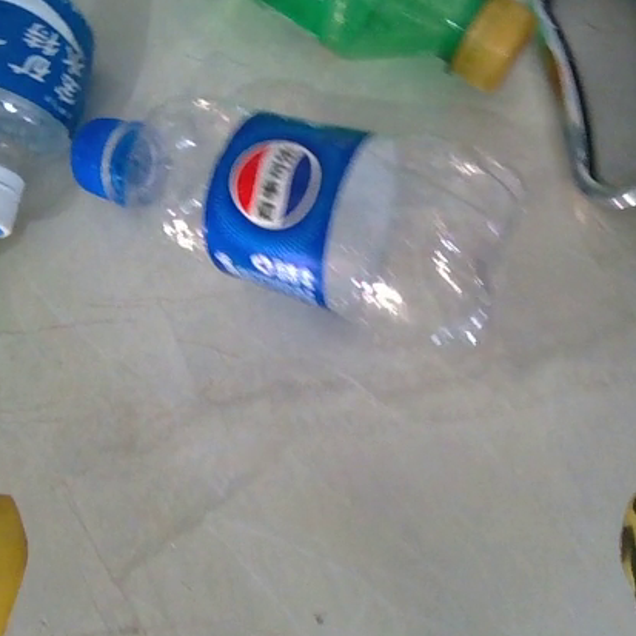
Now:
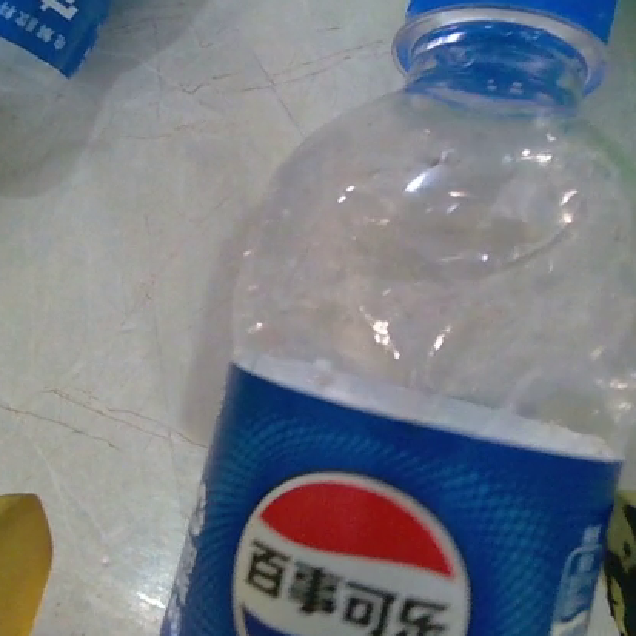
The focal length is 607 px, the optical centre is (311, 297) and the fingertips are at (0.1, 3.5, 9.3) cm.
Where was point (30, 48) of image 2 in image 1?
[57, 117]
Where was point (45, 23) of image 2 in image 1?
[62, 106]
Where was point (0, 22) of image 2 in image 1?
[46, 104]
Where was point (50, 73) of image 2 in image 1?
[66, 131]
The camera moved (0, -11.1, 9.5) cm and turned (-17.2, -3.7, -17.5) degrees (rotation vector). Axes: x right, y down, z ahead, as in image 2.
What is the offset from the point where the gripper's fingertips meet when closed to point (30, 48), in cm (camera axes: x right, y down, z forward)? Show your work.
Match in image 1: (57, 117)
Lens distortion: small
With the camera's turn undone = (57, 117) rotated by (17.2, 3.7, 17.5) degrees = (168, -176)
Shift in y = -176 − 48 = -224 px
Pixels from centre = -176 − 297 = -473 px
Depth = (focal length × move down − pixels from centre × move ahead) ÷ shift = (607 × (-11.1) − (-473) × 9.5) ÷ (-224) = (-6737.7 − (-4493.5)) ÷ (-224) = -2244.2 ÷ (-224) = 10.0 cm
Right of the camera = (x − centre x) × depth ÷ focal length = (30 − 311) × 10.0 ÷ 607 = -4.6 cm
Down from the camera = (y − centre y) × depth ÷ focal length = (48 − 297) × 10.0 ÷ 607 = -4.1 cm
From the fingertips = (right, down, depth) − fingertips = (-4.6, -4.1, 10.0) − (0.1, 3.5, 9.3) = (-4.7, -7.6, 0.7) cm
Between the fingers? no
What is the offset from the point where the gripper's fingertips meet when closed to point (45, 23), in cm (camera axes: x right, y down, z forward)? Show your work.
Match in image 1: (62, 106)
Lens distortion: small
With the camera's turn undone = (62, 106) rotated by (17.2, 3.7, 17.5) degrees = (176, -188)
Shift in y = -188 − 23 = -211 px
Pixels from centre = -188 − 297 = -485 px
Depth = (focal length × move down − pixels from centre × move ahead) ÷ shift = (607 × (-11.1) − (-485) × 9.5) ÷ (-211) = (-6737.7 − (-4607.5)) ÷ (-211) = -2130.2 ÷ (-211) = 10.1 cm
Right of the camera = (x − centre x) × depth ÷ focal length = (45 − 311) × 10.1 ÷ 607 = -4.4 cm
Down from the camera = (y − centre y) × depth ÷ focal length = (23 − 297) × 10.1 ÷ 607 = -4.6 cm
From the fingertips = (right, down, depth) − fingertips = (-4.4, -4.6, 10.1) − (0.1, 3.5, 9.3) = (-4.5, -8.1, 0.8) cm
Between the fingers? no
